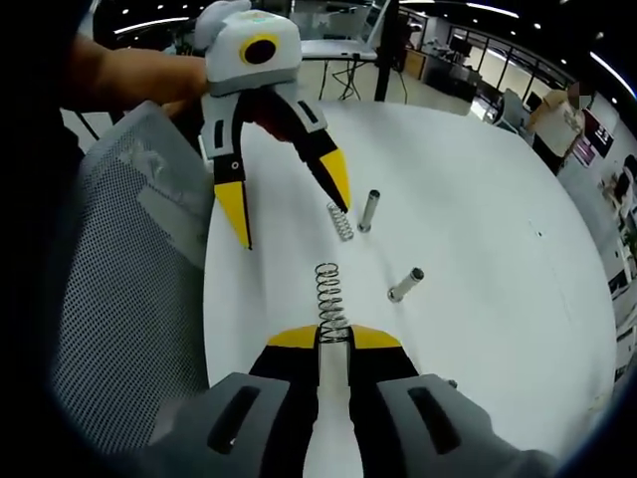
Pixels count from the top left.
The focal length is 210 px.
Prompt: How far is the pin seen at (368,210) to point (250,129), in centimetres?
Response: 32.7 cm

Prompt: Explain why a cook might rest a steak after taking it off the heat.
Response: Resting helps the meat keep more of its juices when it is cut.

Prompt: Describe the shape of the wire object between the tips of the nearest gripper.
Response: A coiled spiral

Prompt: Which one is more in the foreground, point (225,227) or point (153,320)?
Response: point (153,320)

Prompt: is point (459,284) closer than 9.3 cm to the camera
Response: nope

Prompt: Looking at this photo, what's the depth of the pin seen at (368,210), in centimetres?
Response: 21.8 cm

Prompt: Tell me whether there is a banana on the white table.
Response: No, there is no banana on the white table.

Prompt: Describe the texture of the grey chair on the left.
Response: Fine mesh with tiny holes

